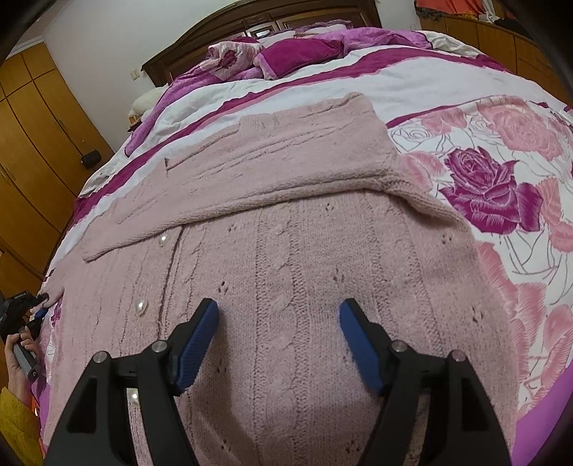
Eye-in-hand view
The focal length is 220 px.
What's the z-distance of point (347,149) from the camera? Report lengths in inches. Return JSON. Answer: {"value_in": 6.0}
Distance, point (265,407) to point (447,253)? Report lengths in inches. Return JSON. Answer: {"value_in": 4.7}
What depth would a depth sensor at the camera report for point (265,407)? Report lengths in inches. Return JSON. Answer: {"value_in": 3.2}
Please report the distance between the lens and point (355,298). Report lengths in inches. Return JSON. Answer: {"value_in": 3.9}
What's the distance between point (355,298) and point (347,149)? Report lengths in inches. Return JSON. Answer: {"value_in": 4.5}
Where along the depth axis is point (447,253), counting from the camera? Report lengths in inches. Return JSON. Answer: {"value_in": 3.6}
